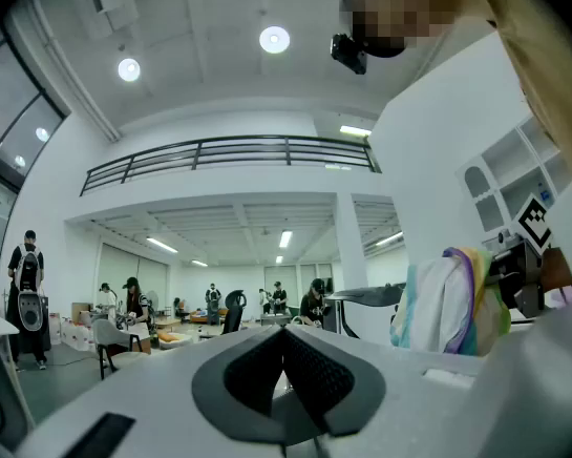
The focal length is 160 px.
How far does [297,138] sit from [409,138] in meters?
1.889

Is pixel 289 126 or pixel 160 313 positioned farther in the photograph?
pixel 160 313

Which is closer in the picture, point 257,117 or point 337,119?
point 257,117

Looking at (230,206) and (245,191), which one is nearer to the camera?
(245,191)

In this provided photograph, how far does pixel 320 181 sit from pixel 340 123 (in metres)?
3.998

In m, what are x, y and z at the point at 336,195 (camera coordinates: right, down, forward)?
(0.724, -0.484, 2.233)

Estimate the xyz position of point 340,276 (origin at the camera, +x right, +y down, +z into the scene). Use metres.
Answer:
(2.692, 2.323, 7.340)

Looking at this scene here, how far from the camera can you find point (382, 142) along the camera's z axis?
96.54 inches

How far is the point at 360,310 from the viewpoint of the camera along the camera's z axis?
96.0 cm

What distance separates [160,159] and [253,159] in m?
1.876

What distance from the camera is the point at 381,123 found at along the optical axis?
2.393 meters

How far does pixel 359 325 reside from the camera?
933 mm

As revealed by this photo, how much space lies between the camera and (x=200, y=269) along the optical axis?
21.742 feet

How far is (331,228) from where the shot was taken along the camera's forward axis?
3.780m

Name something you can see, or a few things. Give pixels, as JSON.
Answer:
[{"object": "clothing", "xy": [452, 299]}]

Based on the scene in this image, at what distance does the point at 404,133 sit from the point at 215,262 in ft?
23.335

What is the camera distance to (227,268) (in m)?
6.833

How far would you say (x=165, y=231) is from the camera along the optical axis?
3359 millimetres
